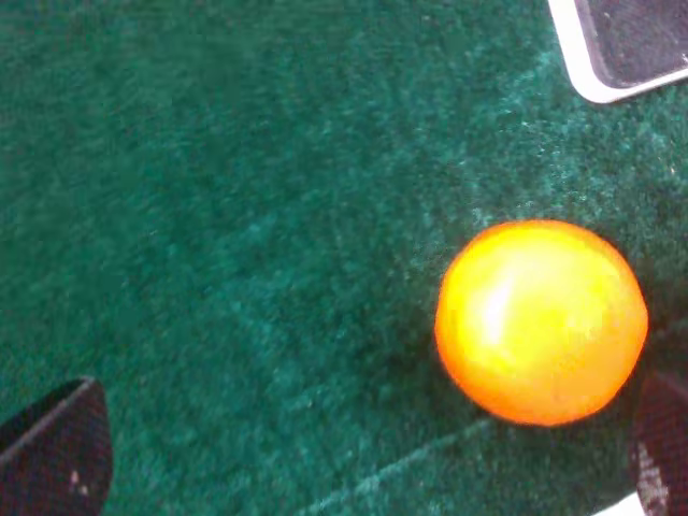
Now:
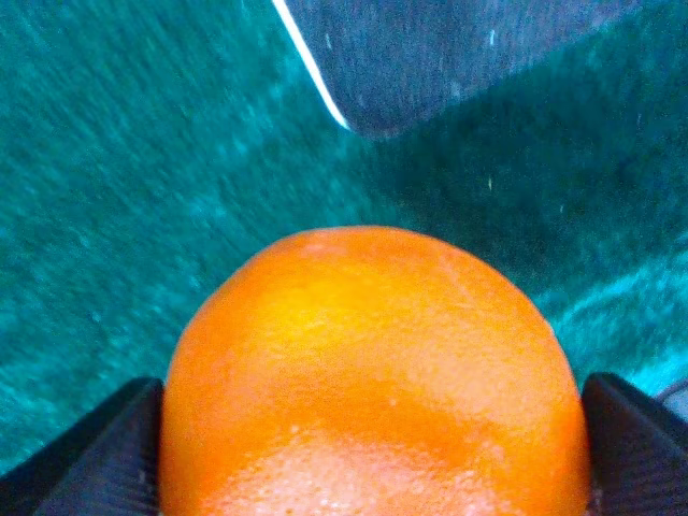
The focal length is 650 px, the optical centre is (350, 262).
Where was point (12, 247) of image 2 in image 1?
[299, 167]
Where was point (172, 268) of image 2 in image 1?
[417, 205]
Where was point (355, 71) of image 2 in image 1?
[620, 35]
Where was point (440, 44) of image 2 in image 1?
[678, 26]
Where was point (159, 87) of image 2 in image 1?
[451, 56]
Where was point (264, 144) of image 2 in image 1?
[514, 110]
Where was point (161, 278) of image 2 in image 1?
[406, 214]
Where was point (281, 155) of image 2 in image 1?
[524, 121]
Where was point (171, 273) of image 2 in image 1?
[415, 210]
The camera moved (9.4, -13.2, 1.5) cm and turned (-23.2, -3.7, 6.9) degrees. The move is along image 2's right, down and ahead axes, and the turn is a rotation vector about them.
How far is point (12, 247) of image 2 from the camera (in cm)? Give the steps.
Match in image 1: (299, 167)
Lens distortion: small
Corrected for the turn = (299, 167) rotated by (23.2, 3.7, -6.9) degrees = (306, -129)
Shift in y = -129 - 247 = -376 px
Pixels from centre = -129 - 262 = -391 px
Depth = (focal length * move down - pixels from centre * move ahead) / shift = (650 * (-13.2) - (-391) * 1.5) / (-376) = (-8580 - (-586.5)) / (-376) = -7993.5 / (-376) = 21.3 cm
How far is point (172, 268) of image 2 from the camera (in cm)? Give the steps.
Match in image 1: (417, 205)
Lens distortion: small
Corrected for the turn = (417, 205) rotated by (23.2, 3.7, -6.9) degrees = (446, -100)
Shift in y = -100 - 268 = -368 px
Pixels from centre = -100 - 262 = -362 px
Depth = (focal length * move down - pixels from centre * move ahead) / shift = (650 * (-13.2) - (-362) * 1.5) / (-368) = (-8580 - (-543)) / (-368) = -8037 / (-368) = 21.8 cm
